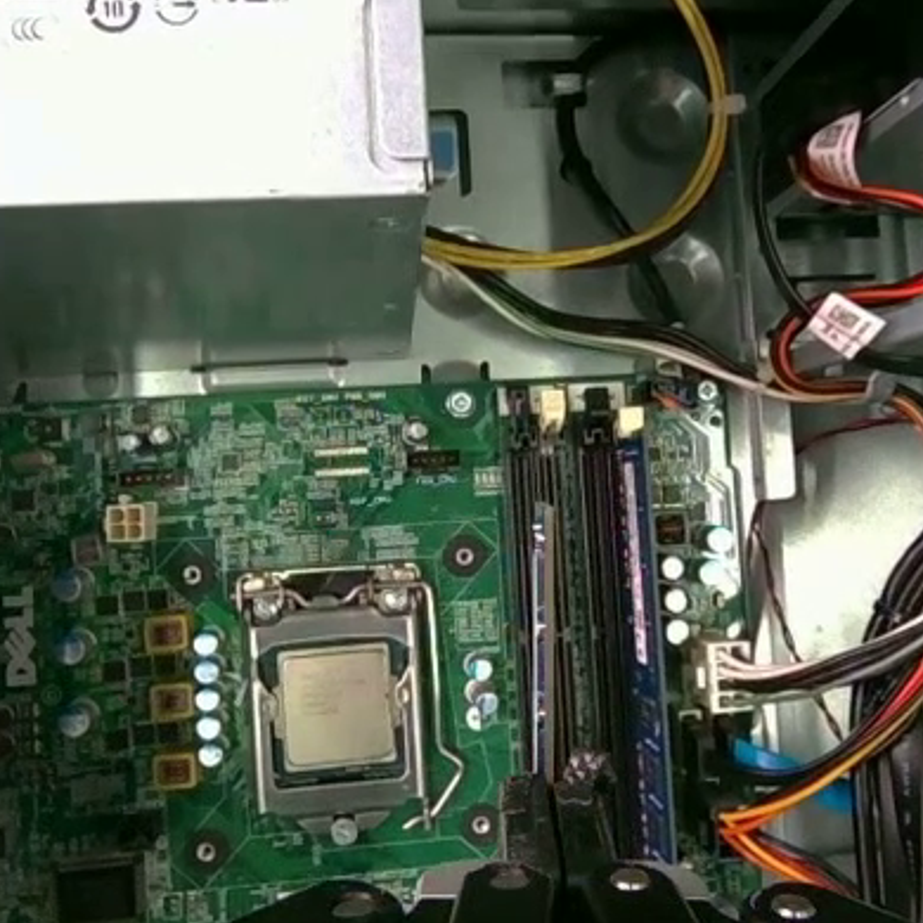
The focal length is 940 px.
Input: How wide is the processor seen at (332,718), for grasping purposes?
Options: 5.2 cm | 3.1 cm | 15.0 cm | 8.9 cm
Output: 3.1 cm
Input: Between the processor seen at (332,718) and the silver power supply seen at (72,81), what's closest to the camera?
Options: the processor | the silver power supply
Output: the silver power supply
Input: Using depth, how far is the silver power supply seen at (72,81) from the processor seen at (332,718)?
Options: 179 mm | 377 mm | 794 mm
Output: 179 mm
